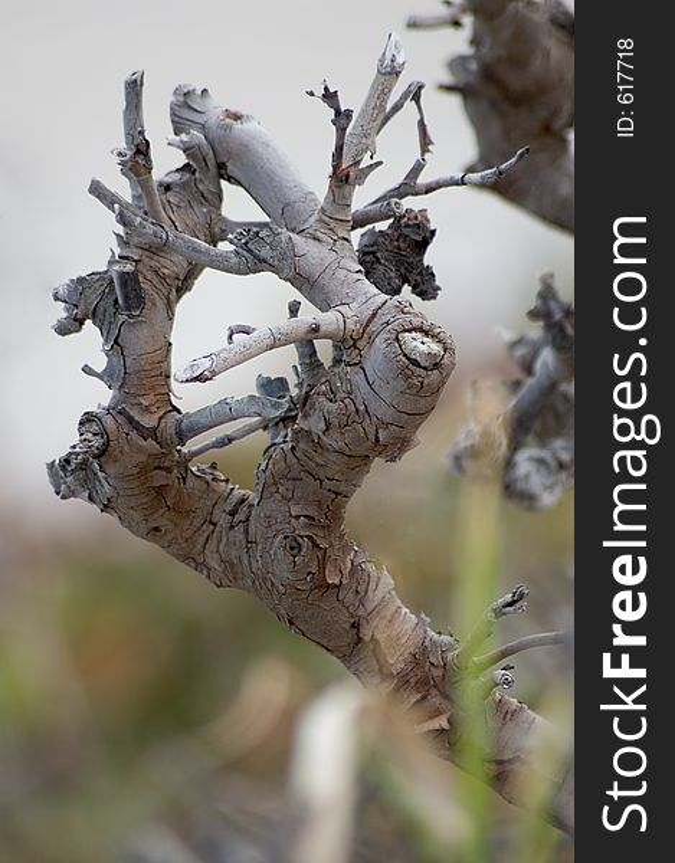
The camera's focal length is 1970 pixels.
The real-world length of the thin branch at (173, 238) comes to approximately 64 millimeters.
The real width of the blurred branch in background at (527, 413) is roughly 50 millimeters.
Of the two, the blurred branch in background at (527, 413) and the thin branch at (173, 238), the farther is the blurred branch in background.
